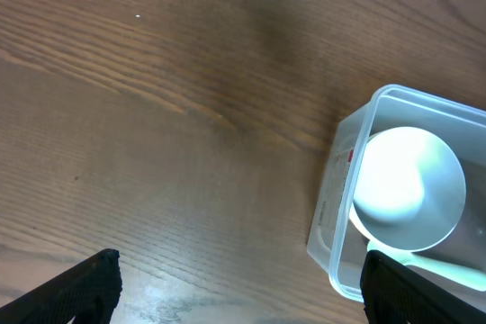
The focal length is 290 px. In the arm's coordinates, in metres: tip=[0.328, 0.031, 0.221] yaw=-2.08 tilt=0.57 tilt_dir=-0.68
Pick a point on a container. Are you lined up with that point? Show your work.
Container: pixel (481, 135)
Going straight down, the gripper lands at: (213, 213)
Offset right in the picture ≈ 0.261 m
Offset up in the picture ≈ 0.083 m
Picture right, in the arm's axes = (cos(yaw), sin(yaw)) = (cos(-2.08), sin(-2.08)) = (-0.487, -0.873)
Picture up, in the arm's axes = (-sin(yaw), cos(yaw)) = (0.873, -0.487)
Move = offset right * picture right + offset up * picture up = 0.261 * (-0.487, -0.873) + 0.083 * (0.873, -0.487) = (-0.055, -0.268) m
New position = tip + move = (0.328, 0.031) + (-0.055, -0.268) = (0.273, -0.237) m
Distance to move = sqrt((-0.055)^2 + (-0.268)^2) = 0.274 m
Lined up (within 0.02 m)? 0.274 >= 0.02, so no
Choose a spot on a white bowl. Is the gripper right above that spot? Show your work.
White bowl: pixel (409, 189)
Going straight down, the gripper lands at: (213, 213)
Offset right in the picture ≈ 0.216 m
Offset up in the picture ≈ 0.029 m
Picture right, in the arm's axes = (cos(yaw), sin(yaw)) = (cos(-2.08), sin(-2.08)) = (-0.487, -0.873)
Picture up, in the arm's axes = (-sin(yaw), cos(yaw)) = (0.873, -0.487)
Move = offset right * picture right + offset up * picture up = 0.216 * (-0.487, -0.873) + 0.029 * (0.873, -0.487) = (-0.080, -0.203) m
New position = tip + move = (0.328, 0.031) + (-0.080, -0.203) = (0.248, -0.172) m
Distance to move = sqrt((-0.080)^2 + (-0.203)^2) = 0.218 m
Lined up (within 0.02 m)? 0.218 >= 0.02, so no
